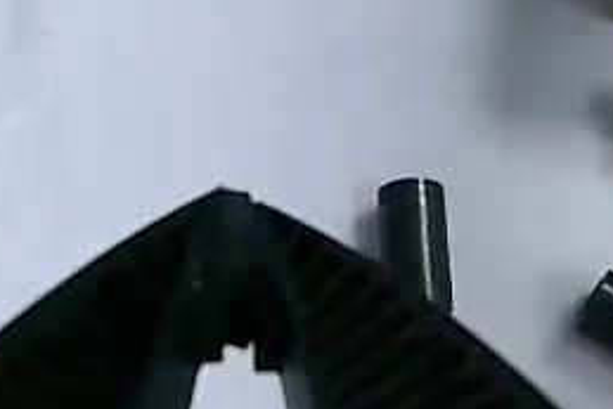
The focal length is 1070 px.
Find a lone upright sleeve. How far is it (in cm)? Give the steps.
Location: (413, 242)
Edges: (379, 249), (447, 244)
Size in the image = √((447 − 379)² + (249 − 244)²) = 68 px
Physical size ≈ 1.8 cm
Distance = focal length × physical size ÷ size in the image = 1070 × 1.8 ÷ 68 = 28.3 cm
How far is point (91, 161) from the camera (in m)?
0.307
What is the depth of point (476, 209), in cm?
29.8
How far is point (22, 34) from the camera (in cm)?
32.7
